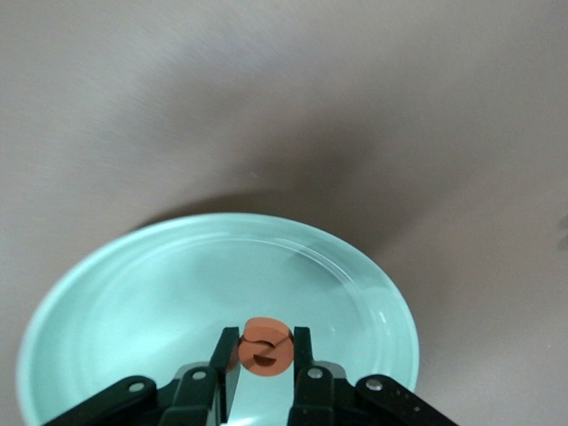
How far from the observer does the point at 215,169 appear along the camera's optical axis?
0.162 m

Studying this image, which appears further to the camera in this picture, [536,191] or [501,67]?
[536,191]

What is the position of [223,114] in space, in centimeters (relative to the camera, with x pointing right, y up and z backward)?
(-2.9, 4.6, -15.5)

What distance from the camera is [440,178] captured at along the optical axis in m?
0.179

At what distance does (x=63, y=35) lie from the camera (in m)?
0.138

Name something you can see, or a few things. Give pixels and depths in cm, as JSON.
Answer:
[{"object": "green plate", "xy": [133, 303], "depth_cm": 17.1}]

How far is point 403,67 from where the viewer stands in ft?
0.518

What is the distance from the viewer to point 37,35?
137 millimetres

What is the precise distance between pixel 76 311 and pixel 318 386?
121 mm

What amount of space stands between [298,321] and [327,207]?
0.215 feet

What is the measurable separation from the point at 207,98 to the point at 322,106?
0.172 feet

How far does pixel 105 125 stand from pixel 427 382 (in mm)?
241

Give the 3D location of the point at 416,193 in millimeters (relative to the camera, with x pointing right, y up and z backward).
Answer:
(68, 12, -180)

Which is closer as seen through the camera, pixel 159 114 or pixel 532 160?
pixel 159 114

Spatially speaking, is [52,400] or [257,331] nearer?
[257,331]

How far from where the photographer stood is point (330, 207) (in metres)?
0.176

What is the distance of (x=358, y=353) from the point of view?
0.650 feet

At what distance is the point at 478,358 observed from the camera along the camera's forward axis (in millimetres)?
224
